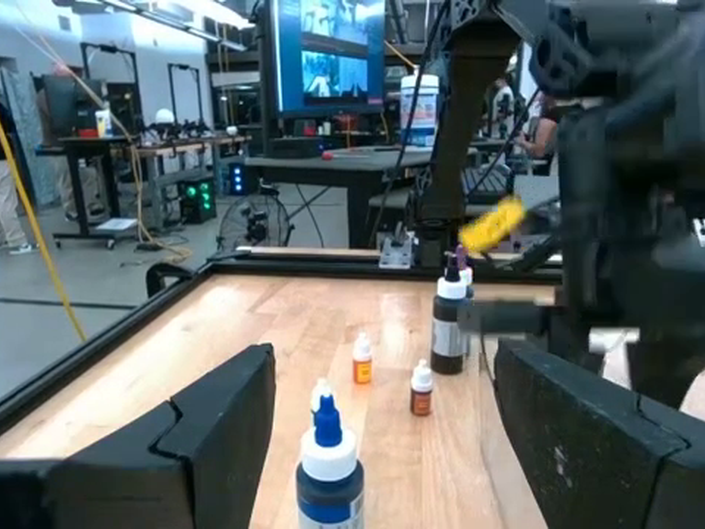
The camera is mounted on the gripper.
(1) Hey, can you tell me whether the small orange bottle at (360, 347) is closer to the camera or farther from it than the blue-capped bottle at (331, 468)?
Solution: Farther
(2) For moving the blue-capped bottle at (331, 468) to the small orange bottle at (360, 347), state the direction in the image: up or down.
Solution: Up
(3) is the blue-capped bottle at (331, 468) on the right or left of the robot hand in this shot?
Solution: Left
